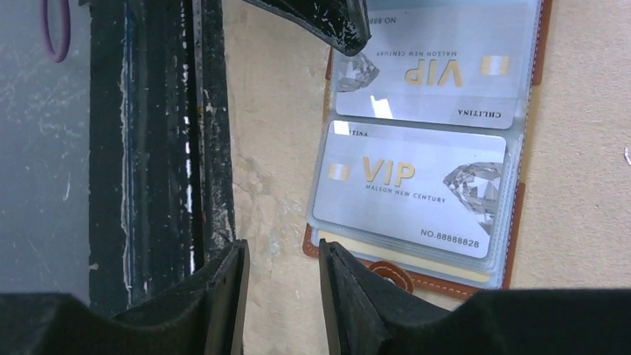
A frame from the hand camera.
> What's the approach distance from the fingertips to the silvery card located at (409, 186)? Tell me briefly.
Roughly 4.4 cm ahead of the tips.
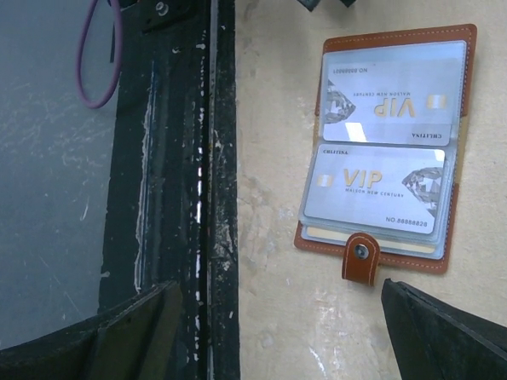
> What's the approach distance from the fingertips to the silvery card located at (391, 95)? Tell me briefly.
Roughly 14.9 cm ahead of the tips.
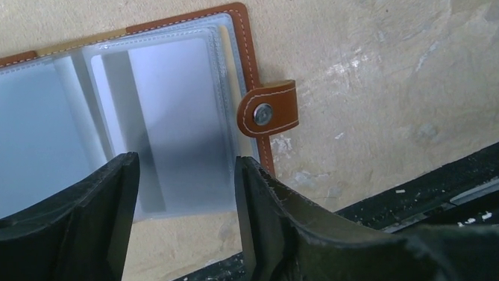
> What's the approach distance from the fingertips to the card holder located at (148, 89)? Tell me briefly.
Roughly 2.9 cm ahead of the tips.
